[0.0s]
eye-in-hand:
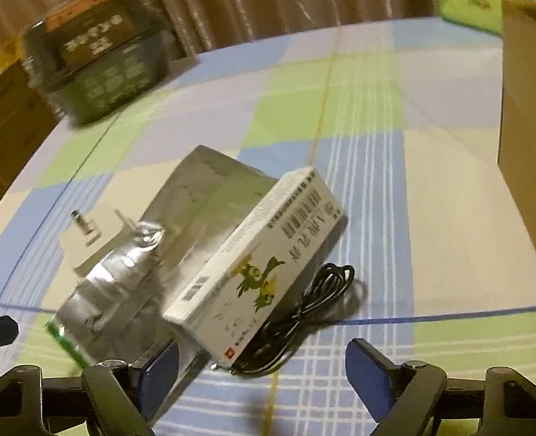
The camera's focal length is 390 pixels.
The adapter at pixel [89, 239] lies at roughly 284 mm from the camera.
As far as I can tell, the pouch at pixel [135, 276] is 208 mm from the camera.
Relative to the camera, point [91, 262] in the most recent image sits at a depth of 278 mm.
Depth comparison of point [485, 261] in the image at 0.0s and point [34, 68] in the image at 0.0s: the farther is point [34, 68] in the image at 0.0s.
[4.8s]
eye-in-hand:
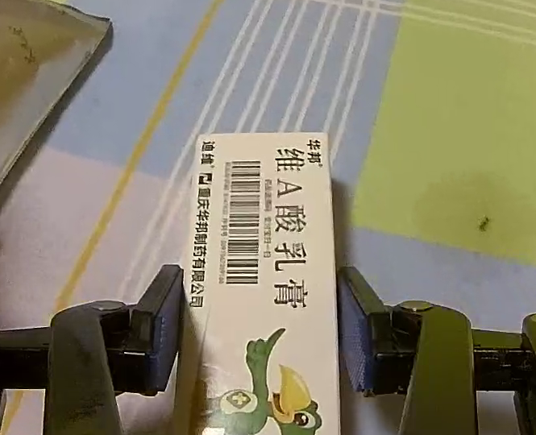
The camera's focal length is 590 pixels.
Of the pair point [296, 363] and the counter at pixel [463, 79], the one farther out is the counter at pixel [463, 79].
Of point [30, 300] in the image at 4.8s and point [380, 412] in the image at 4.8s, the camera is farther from point [30, 300] in the image at 4.8s.
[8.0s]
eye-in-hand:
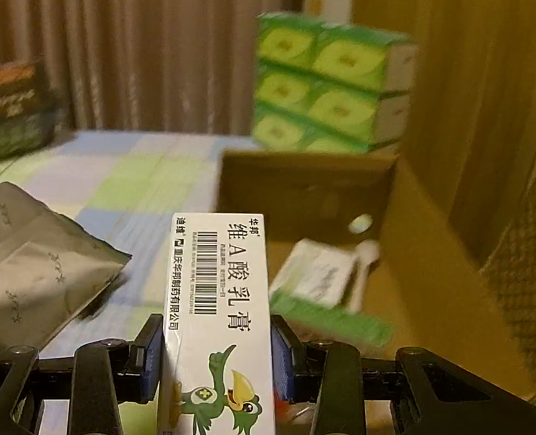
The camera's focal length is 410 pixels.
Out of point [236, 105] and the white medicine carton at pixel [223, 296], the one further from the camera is point [236, 105].
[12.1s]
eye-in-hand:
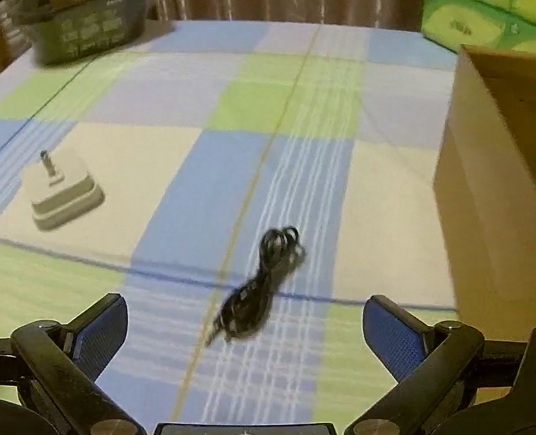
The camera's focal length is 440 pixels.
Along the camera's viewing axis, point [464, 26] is 502 mm out.
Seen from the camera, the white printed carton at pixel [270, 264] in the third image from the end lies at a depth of 138 mm.
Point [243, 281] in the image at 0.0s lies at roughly 206 mm from the camera.
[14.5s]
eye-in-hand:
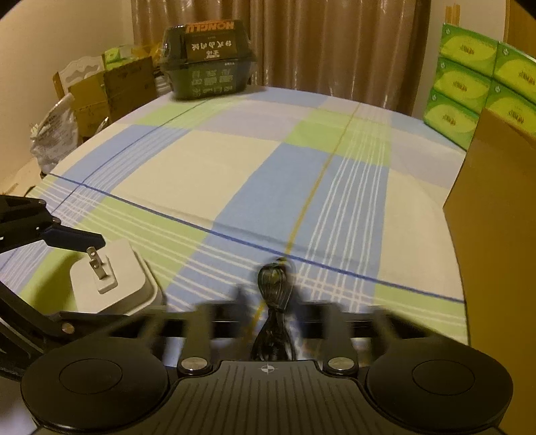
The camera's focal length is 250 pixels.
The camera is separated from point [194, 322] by 81 mm.
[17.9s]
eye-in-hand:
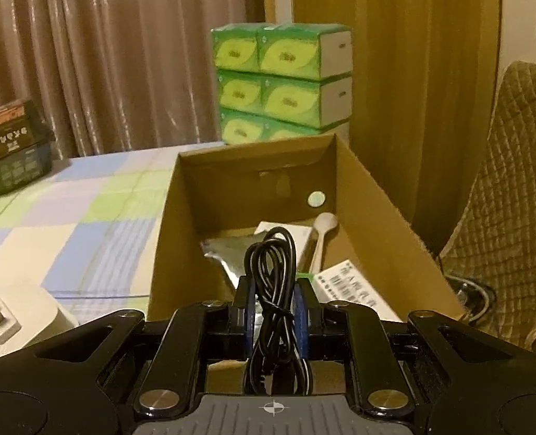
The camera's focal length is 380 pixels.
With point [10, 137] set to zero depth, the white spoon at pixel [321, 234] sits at -164 mm.
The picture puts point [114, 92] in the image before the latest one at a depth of 815 mm.
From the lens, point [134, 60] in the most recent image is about 1513 mm away.
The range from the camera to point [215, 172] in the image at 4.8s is 151 mm.
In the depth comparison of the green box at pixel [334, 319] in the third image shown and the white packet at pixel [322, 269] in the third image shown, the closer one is the green box.
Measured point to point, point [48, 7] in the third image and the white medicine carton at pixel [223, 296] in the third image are 1641 mm apart.
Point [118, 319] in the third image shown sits 407 mm from the camera.
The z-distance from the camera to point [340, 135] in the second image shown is 206 mm.
